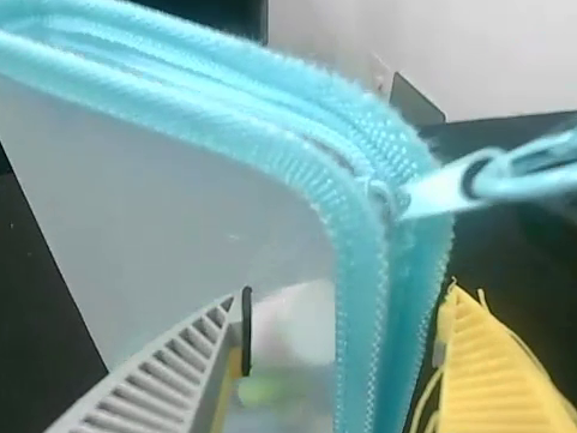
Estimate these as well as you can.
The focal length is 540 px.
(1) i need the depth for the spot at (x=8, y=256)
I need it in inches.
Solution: 14.8 inches.
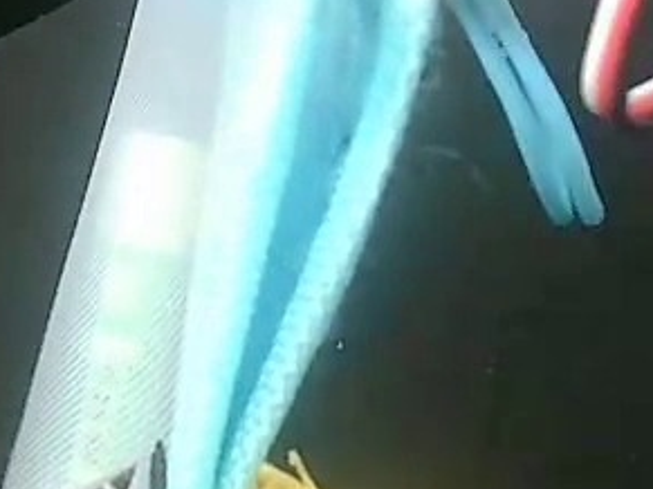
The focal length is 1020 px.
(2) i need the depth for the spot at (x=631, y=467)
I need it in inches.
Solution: 10.5 inches.
